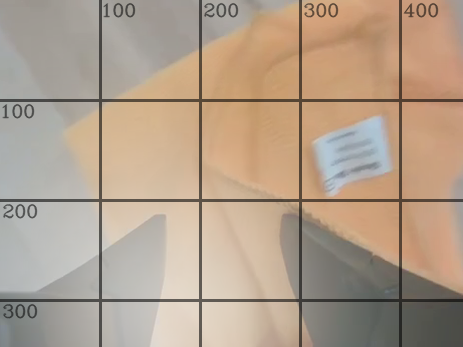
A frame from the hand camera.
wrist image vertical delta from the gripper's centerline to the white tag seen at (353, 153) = up 1.9 centimetres
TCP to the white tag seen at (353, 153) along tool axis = 1.8 centimetres
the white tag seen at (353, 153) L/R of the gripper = right
